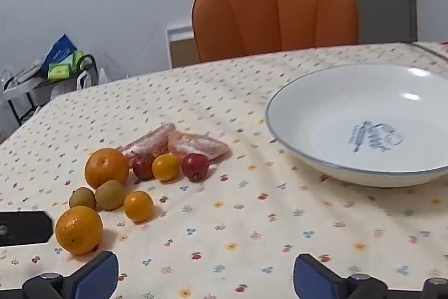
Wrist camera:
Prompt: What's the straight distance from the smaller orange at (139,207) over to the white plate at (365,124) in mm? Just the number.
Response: 229

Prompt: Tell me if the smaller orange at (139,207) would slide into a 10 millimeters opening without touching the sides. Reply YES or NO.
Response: NO

